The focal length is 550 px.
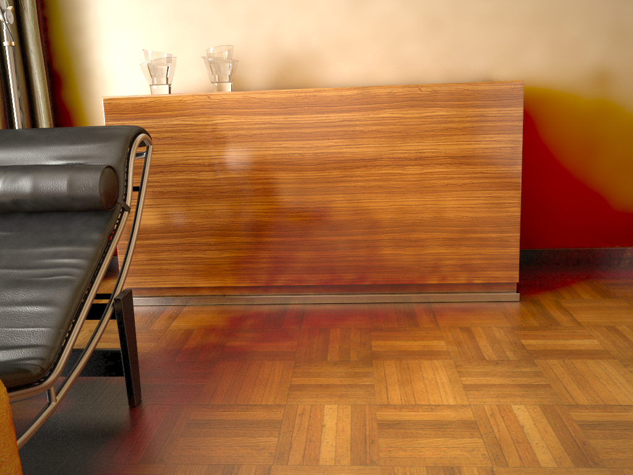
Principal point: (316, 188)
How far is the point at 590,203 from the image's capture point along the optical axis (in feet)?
8.52

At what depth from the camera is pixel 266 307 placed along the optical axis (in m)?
2.30

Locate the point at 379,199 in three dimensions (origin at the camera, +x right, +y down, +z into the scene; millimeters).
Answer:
(257, 45, 2212)

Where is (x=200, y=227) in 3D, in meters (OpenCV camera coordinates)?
(-0.48, 0.16, 2.28)

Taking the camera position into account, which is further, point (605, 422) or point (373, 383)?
point (373, 383)

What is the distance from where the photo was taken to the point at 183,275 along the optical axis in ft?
7.61

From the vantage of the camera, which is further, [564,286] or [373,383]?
[564,286]

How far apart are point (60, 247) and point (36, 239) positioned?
0.09 meters

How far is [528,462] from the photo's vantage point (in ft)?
4.22

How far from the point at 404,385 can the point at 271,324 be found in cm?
65

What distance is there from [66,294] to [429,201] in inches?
54.6

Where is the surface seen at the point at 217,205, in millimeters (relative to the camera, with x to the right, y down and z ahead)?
(-408, 72, 2257)

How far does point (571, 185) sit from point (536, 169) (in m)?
0.18

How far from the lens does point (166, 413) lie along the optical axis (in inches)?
60.9

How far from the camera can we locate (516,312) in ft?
7.04

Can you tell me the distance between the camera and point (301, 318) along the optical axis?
7.10 ft

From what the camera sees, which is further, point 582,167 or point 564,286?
point 582,167

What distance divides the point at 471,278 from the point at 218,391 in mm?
1132

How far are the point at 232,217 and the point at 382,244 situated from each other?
2.07 feet

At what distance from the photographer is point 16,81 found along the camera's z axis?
6.43 ft

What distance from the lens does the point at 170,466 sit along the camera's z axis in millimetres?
1320

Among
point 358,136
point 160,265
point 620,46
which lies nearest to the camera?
point 358,136

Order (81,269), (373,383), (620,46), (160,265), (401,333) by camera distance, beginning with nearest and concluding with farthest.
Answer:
(81,269), (373,383), (401,333), (160,265), (620,46)
